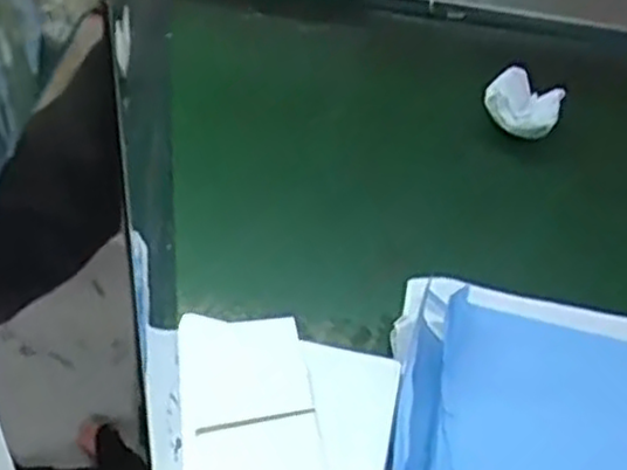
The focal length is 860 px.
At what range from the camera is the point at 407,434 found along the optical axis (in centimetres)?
72.3

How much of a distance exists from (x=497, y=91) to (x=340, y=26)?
0.840 feet

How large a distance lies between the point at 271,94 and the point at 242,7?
14.1cm

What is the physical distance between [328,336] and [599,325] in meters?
0.28

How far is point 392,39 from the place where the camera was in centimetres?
121.4

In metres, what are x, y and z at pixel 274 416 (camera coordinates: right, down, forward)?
(-0.033, 0.154, 0.727)

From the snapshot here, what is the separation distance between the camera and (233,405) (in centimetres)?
74.4

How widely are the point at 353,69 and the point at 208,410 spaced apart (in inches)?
26.74

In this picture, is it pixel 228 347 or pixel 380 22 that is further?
pixel 380 22

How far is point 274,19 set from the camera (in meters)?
1.32

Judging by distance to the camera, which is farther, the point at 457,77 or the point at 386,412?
the point at 457,77

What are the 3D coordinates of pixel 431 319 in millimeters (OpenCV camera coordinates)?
(119, 86, 868)

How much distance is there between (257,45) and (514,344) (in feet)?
2.26

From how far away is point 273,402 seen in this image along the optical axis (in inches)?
29.05

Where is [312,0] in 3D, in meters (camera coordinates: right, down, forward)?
(-0.001, -0.348, 1.274)

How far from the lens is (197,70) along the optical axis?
4.643ft

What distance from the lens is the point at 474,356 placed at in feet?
3.02

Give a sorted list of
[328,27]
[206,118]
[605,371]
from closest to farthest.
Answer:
1. [605,371]
2. [328,27]
3. [206,118]

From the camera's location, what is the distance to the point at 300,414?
28.64 inches

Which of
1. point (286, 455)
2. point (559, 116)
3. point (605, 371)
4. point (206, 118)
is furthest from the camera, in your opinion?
point (206, 118)

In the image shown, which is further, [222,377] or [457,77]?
[457,77]

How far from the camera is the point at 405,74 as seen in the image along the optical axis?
4.014ft

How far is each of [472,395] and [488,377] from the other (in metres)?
0.04
